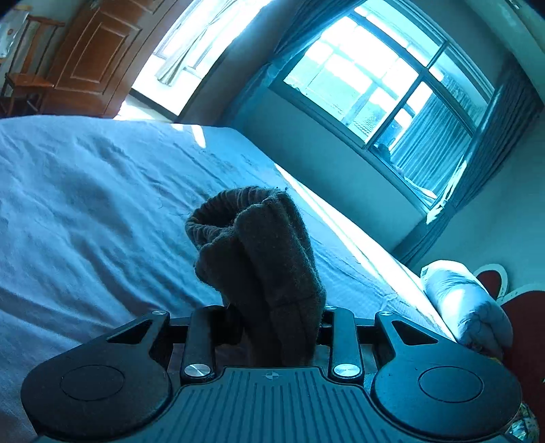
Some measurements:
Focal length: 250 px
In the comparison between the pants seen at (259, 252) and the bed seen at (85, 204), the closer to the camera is the pants.
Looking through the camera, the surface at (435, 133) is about 178 cm away.
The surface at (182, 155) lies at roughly 48 cm from the camera.
